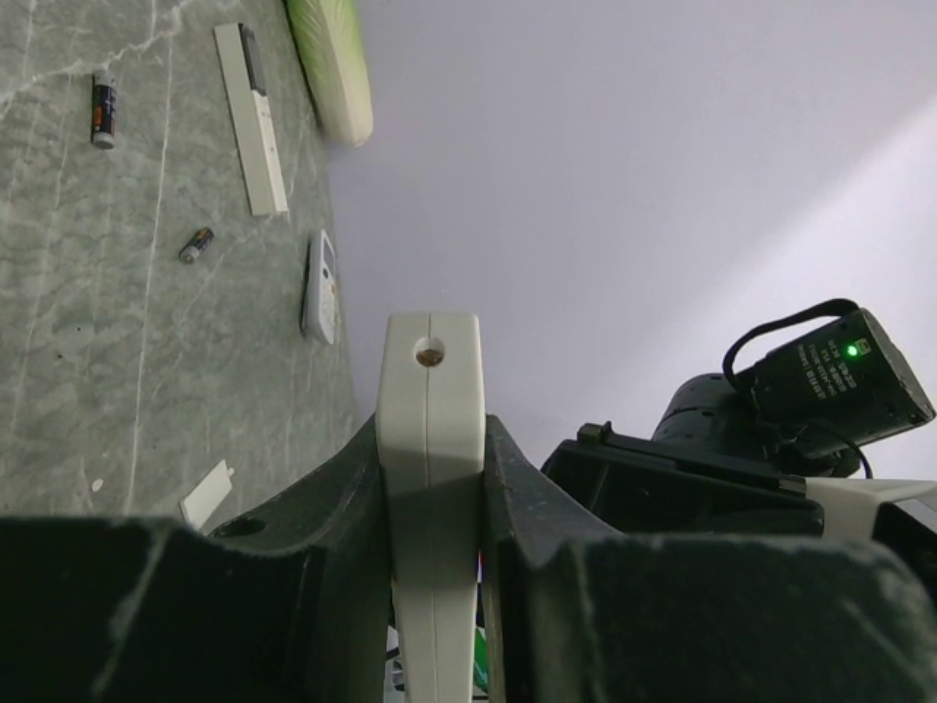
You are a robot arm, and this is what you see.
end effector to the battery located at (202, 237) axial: 22.9 cm.
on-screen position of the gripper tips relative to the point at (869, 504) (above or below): Above.
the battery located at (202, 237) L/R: Left.
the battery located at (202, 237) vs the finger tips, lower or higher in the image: Higher.
